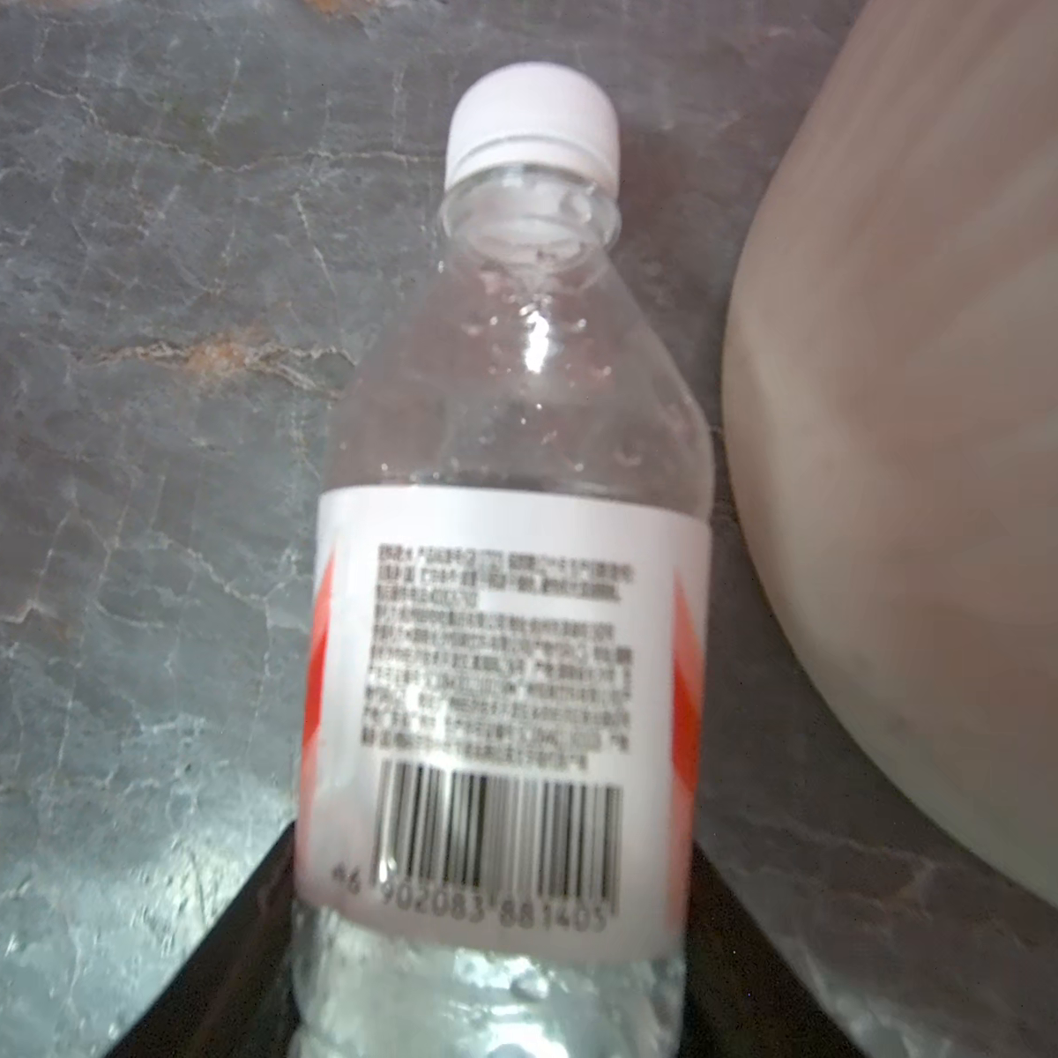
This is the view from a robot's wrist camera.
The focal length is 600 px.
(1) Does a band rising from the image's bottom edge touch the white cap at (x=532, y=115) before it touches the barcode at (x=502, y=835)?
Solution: No
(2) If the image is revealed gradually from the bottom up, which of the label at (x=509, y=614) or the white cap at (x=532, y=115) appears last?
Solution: The white cap
